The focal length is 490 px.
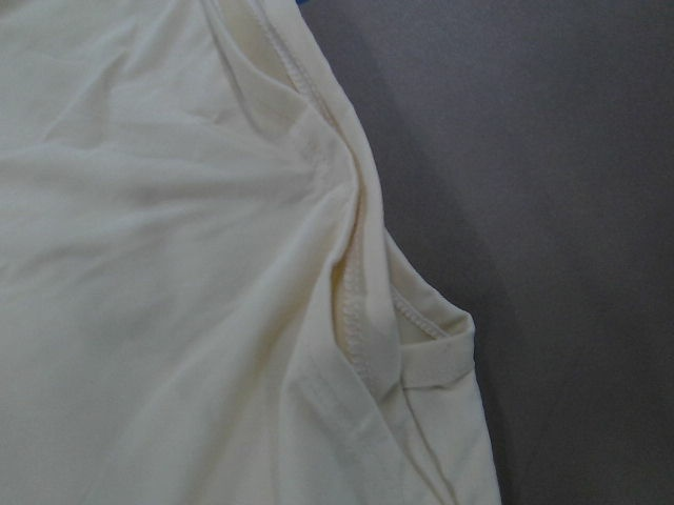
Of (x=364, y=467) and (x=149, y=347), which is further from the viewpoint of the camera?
(x=149, y=347)

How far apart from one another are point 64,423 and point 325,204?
155 millimetres

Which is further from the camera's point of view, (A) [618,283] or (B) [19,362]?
(B) [19,362]

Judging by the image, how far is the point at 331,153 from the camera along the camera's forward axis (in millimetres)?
220

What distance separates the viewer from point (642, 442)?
180mm

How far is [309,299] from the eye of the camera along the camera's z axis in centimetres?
21.0

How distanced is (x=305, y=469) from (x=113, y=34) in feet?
0.763

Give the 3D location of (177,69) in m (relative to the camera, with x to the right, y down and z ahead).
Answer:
(-0.077, -0.087, 0.234)

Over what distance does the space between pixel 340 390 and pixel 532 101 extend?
0.147 metres

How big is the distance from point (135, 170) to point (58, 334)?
8.5cm

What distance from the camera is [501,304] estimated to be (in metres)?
0.198

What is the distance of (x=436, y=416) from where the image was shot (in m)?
0.193

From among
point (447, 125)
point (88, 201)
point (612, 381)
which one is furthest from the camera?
point (88, 201)

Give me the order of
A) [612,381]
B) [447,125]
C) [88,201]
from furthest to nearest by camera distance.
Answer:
[88,201] > [447,125] > [612,381]

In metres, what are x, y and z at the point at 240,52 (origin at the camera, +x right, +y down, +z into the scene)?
(-0.046, -0.094, 0.230)

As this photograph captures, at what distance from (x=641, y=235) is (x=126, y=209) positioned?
0.735 feet

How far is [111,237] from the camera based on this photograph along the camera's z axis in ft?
0.758

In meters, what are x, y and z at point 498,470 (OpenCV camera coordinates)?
(0.062, 0.085, 0.188)

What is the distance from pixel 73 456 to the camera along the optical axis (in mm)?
218

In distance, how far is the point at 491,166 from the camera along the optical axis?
0.207 metres

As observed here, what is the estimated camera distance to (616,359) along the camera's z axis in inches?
7.34

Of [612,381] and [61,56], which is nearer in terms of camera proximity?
[612,381]

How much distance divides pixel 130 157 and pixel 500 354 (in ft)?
0.623
